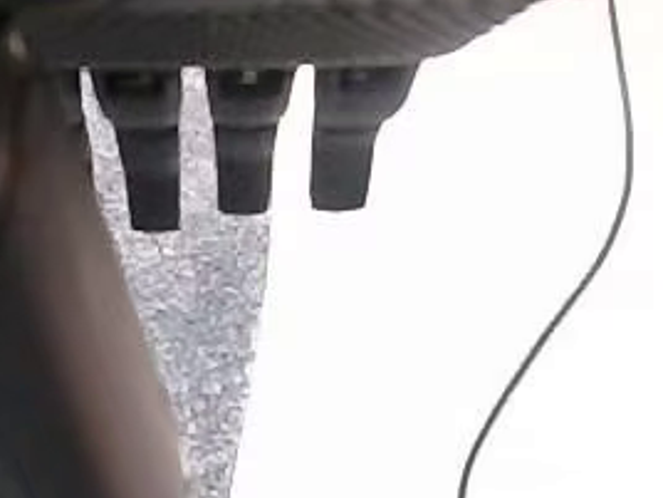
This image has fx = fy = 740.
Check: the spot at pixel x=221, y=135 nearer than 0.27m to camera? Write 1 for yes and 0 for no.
1
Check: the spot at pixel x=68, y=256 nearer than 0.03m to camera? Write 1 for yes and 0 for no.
0
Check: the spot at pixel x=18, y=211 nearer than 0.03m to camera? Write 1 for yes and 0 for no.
0
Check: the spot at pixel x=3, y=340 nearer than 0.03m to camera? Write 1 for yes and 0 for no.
0
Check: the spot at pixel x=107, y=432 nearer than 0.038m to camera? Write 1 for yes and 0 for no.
0
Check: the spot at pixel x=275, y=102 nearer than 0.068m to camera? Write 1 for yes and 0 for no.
0
